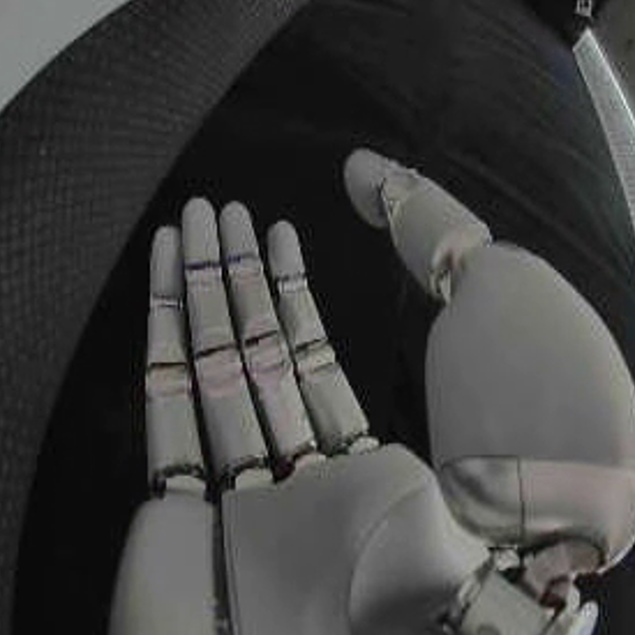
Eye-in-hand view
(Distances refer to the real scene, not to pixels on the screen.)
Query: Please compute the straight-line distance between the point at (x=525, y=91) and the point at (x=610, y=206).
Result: 25.5 inches
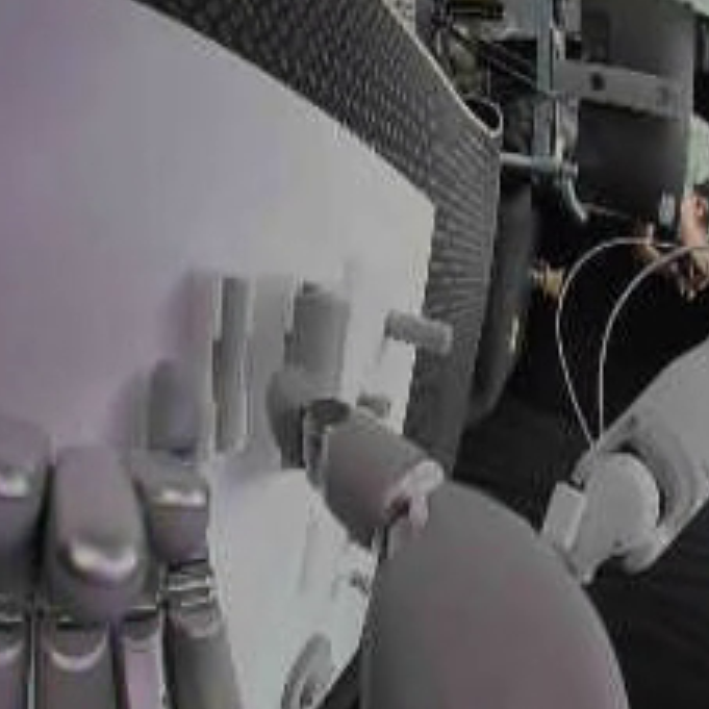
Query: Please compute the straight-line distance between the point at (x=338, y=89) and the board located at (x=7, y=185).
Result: 6.8 inches
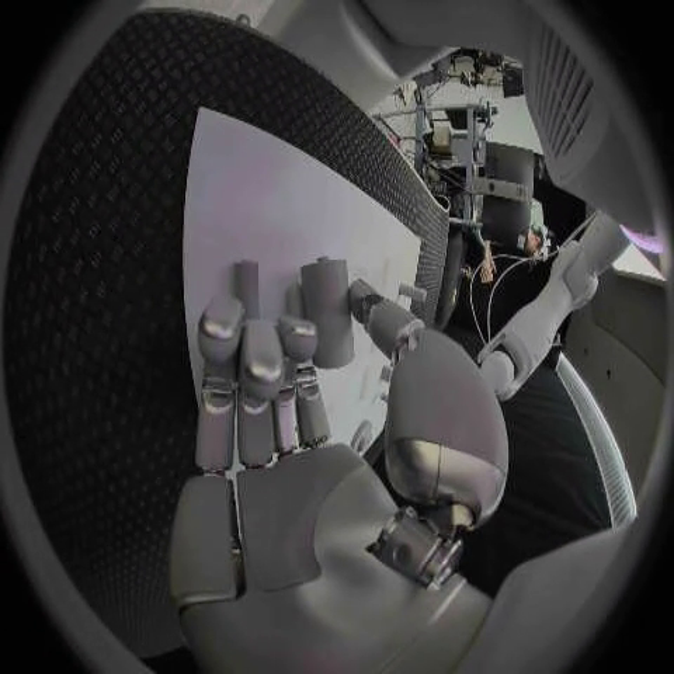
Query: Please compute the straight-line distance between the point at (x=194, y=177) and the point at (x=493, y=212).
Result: 51.9 inches
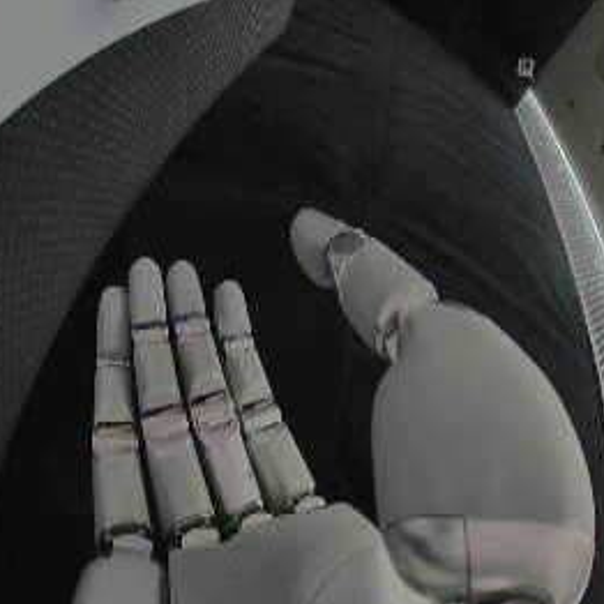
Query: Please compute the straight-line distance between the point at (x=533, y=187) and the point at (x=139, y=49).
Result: 84.5 inches
